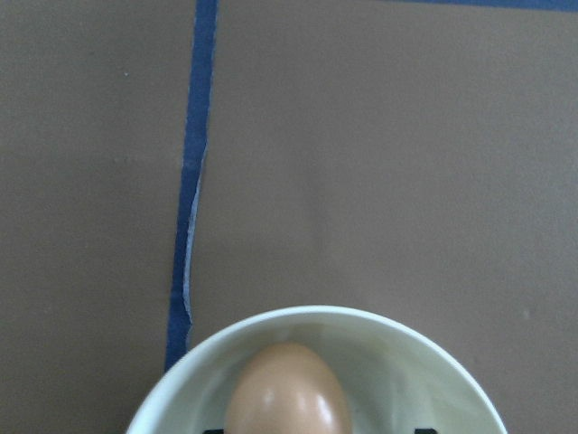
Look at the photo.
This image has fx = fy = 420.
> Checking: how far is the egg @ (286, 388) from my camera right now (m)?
Estimated at 0.137 meters.
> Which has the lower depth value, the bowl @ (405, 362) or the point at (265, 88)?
The bowl @ (405, 362) is in front.
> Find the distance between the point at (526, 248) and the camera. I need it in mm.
177 millimeters from the camera.
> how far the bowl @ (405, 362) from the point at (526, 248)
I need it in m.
The distance is about 0.074 meters.
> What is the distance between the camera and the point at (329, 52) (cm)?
Estimated at 18.6 centimeters.
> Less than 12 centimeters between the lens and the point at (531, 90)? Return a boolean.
False
